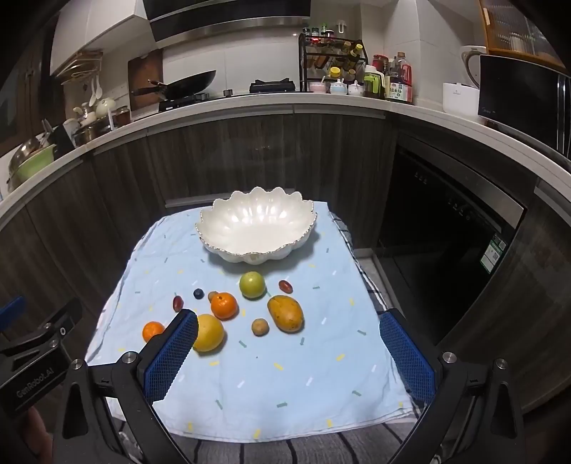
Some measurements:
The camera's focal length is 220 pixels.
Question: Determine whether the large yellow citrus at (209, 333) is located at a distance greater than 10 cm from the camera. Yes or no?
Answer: yes

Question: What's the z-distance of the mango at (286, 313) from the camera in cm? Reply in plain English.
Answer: It's about 33.4 cm away.

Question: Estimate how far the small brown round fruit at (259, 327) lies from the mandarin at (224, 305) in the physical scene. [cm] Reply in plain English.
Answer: Roughly 7.2 cm in a straight line.

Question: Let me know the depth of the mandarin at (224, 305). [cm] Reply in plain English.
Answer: Somewhere near 35.1 cm.

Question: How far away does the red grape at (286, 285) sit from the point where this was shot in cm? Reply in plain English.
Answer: Maybe 40.8 cm.

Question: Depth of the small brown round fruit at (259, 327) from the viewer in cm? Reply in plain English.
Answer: It's roughly 33.1 cm from the lens.

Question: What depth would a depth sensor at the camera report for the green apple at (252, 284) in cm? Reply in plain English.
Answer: 38.3 cm or so.

